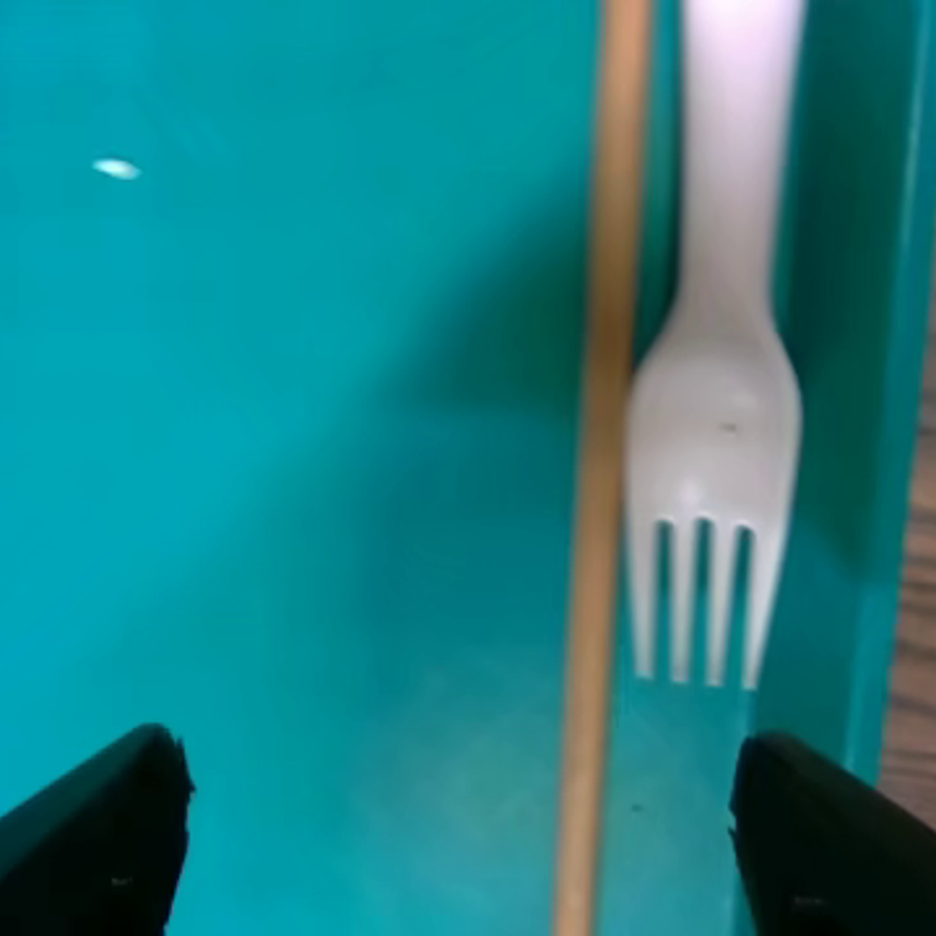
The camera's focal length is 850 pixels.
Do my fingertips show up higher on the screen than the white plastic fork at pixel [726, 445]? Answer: no
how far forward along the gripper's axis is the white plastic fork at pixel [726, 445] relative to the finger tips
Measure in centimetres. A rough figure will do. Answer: 5cm
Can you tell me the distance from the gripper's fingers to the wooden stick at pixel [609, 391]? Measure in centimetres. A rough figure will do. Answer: 7cm
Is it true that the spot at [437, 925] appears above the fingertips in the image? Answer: no
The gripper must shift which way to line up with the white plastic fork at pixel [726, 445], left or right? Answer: right
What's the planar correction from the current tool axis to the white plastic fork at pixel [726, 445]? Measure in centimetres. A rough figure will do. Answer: right: 4cm / up: 2cm
